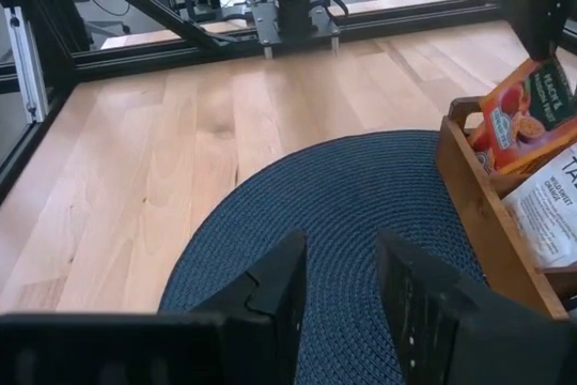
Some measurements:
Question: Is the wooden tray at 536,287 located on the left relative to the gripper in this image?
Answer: no

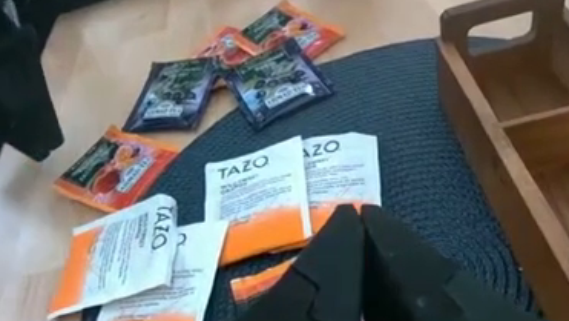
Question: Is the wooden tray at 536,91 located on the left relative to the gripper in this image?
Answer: no

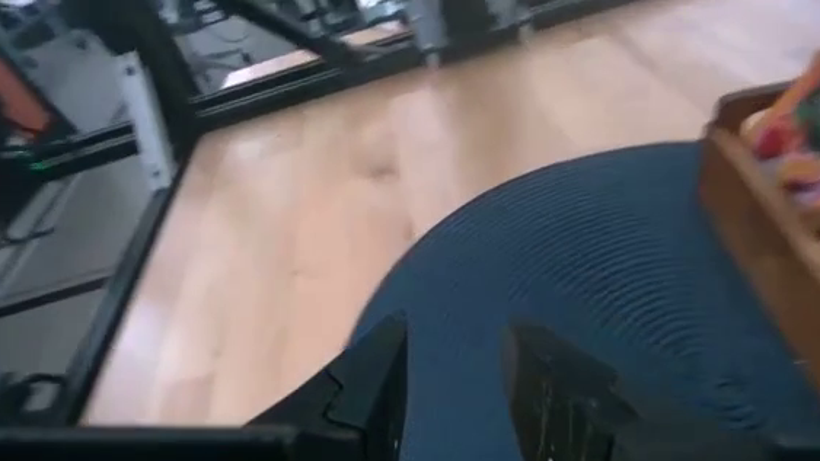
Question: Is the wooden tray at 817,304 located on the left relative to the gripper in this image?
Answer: no

